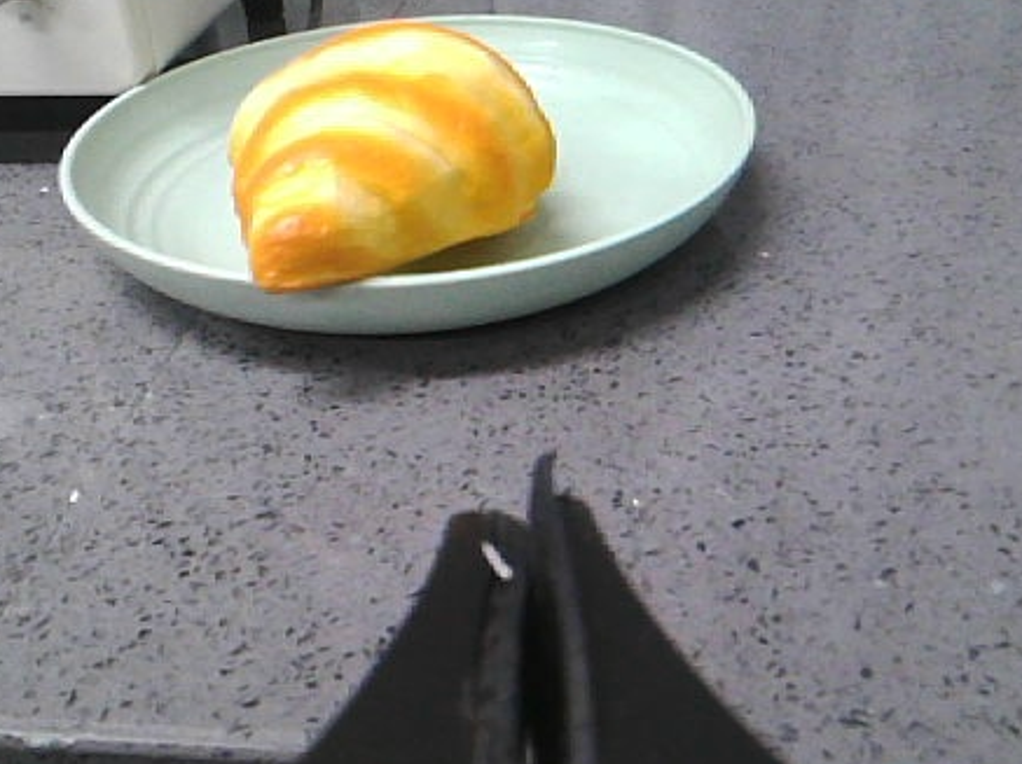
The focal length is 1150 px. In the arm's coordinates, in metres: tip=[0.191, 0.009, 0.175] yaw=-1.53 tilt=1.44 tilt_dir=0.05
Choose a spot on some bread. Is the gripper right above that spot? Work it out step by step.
Bread: at (396, 143)
Where the gripper would land: below the picture
Gap right in the picture: about -0.029 m
Gap up in the picture: about 0.152 m
Picture right, in the arm's axes = (cos(yaw), sin(yaw)) = (cos(-1.53), sin(-1.53)) = (0.041, -0.999)
Picture up, in the arm's axes = (-sin(yaw), cos(yaw)) = (0.999, 0.041)
Move = gap right * picture right + gap up * picture up = -0.029 * (0.041, -0.999) + 0.152 * (0.999, 0.041) = (0.151, 0.035) m
Goal = tip + move = (0.191, 0.009) + (0.151, 0.035) = (0.342, 0.044) m
Length of the move = sqrt(0.151^2 + 0.035^2) = 0.155 m
Lined up (within 0.02 m)? 0.155 >= 0.02, so no
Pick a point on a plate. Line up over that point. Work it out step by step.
Plate: at (655, 127)
Where the gripper would land: below the picture
Gap right in the picture: about 0.039 m
Gap up in the picture: about 0.255 m
Picture right, in the arm's axes = (cos(yaw), sin(yaw)) = (cos(-1.53), sin(-1.53)) = (0.041, -0.999)
Picture up, in the arm's axes = (-sin(yaw), cos(yaw)) = (0.999, 0.041)
Move = gap right * picture right + gap up * picture up = 0.039 * (0.041, -0.999) + 0.255 * (0.999, 0.041) = (0.256, -0.029) m
Goal = tip + move = (0.191, 0.009) + (0.256, -0.029) = (0.447, -0.020) m
Length of the move = sqrt(0.256^2 + (-0.029)^2) = 0.258 m
Lined up before the move (within 0.02 m)? 0.258 >= 0.02, so no
